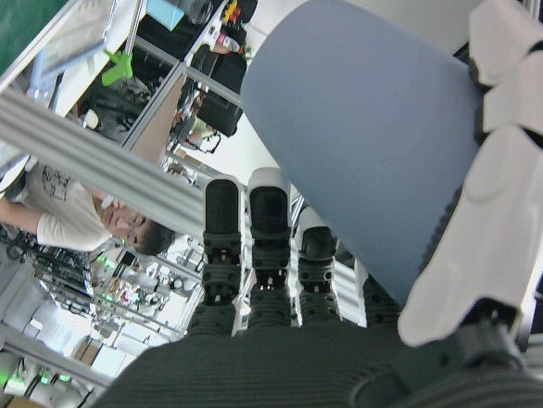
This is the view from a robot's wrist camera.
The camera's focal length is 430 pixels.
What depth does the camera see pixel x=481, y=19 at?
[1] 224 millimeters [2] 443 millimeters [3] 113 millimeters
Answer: 3
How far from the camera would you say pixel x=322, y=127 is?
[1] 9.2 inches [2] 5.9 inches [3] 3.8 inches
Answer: 2
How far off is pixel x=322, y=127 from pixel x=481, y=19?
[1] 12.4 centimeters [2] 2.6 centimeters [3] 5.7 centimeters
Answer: 3
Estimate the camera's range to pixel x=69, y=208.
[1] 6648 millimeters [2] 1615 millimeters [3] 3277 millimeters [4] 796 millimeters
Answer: 2
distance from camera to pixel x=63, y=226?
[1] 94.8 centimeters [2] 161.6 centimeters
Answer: 2
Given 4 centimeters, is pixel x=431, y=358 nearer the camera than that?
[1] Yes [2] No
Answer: 2
